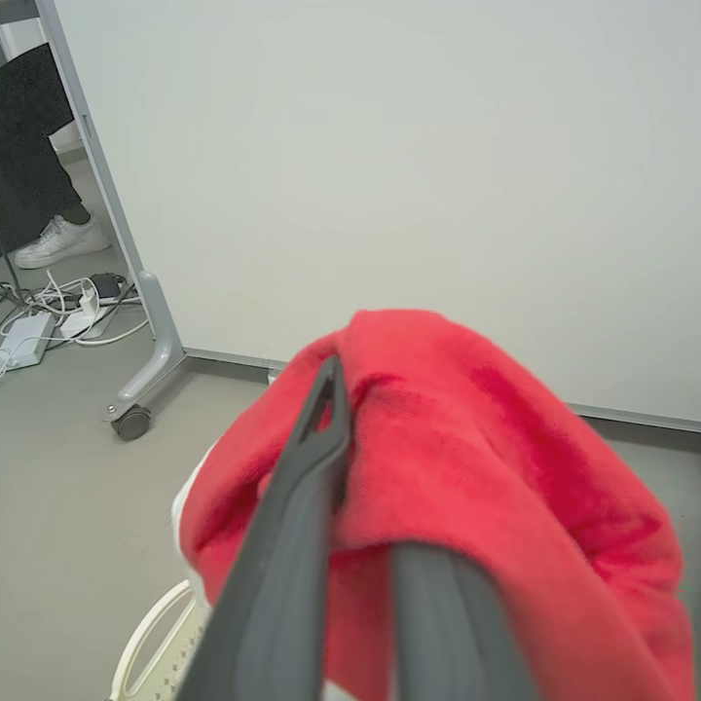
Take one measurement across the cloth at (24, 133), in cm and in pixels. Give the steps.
True size: about 47.5 cm
Opposite edges: (7, 62), (46, 221)
Apparent size = sqrt((46 - 7)^2 + (221 - 62)^2) = 164 px
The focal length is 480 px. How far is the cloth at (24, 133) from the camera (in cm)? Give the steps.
Depth = focal length * true size / apparent size = 480 * 47.5 / 164 = 139.0 cm
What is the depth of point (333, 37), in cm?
54.5
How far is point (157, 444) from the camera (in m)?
0.838
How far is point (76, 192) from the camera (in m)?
1.659
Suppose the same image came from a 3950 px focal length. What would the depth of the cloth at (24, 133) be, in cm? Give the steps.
Depth = focal length * true size / apparent size = 3950 * 47.5 / 164 = 1144.1 cm
